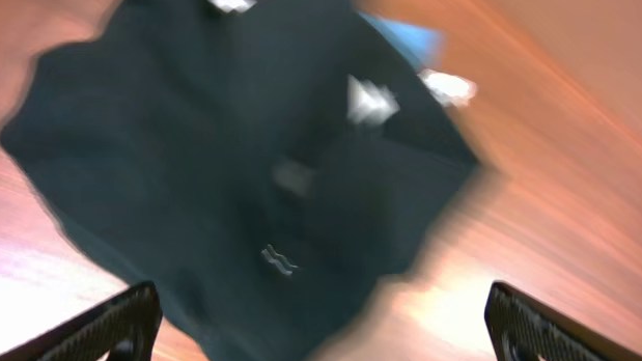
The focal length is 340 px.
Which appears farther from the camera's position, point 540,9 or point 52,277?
point 540,9

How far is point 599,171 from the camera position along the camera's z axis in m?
0.46

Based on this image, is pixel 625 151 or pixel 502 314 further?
pixel 625 151

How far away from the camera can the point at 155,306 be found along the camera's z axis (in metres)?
0.09

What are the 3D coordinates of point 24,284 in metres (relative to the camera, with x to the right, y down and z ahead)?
(-0.249, 0.088, 0.284)

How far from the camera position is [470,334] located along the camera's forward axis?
40.8cm

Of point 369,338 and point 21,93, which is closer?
point 21,93

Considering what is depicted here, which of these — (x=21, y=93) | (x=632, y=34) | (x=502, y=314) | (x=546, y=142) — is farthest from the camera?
(x=546, y=142)

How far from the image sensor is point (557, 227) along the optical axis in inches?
17.37

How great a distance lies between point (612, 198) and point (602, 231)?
0.164 feet

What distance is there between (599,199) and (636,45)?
0.705ft

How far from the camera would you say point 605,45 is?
0.36 metres

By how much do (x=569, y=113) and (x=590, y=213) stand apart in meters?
0.14

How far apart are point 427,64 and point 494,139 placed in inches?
4.95

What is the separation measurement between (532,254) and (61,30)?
0.56 meters

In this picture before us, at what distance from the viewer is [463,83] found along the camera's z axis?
15.58 inches

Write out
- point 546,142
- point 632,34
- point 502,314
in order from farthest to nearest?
point 546,142 > point 632,34 > point 502,314

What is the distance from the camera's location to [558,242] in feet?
1.45

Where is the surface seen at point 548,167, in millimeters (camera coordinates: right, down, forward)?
(298, -17, 434)

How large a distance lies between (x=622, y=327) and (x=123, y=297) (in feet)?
2.15

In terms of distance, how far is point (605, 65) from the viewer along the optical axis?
38.6 centimetres

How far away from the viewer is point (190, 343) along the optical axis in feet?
1.05

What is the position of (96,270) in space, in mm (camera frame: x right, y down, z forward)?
(-198, 79, 298)
